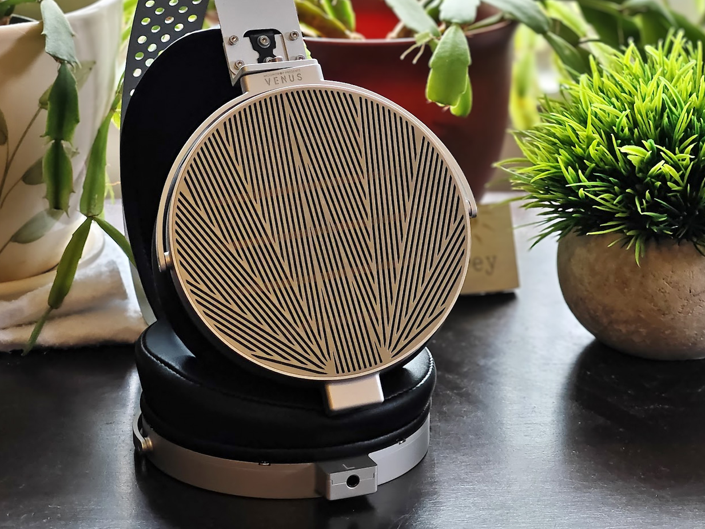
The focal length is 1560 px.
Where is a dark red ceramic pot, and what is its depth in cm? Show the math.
Pixel: (413, 78)
Edges: (308, 38), (505, 128)
Span in pixels = √((505 - 308)² + (128 - 38)²) = 217 px
Real span ≈ 10.4 cm
Distance from the camera = focal length · real span / span in pixels = 1560 · 10.4 / 217 = 74.8 cm
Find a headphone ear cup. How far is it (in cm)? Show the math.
Pixel: (267, 408)
Edges: (142, 393), (421, 424)
Span in pixels = √((421 - 142)² + (424 - 393)²) = 281 px
Real span ≈ 10.2 cm
Distance from the camera = focal length · real span / span in pixels = 1560 · 10.2 / 281 = 56.6 cm
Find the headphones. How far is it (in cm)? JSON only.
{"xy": [275, 242], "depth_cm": 55.4}
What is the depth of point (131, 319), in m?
0.685
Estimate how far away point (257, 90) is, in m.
0.557
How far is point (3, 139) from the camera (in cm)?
65.3
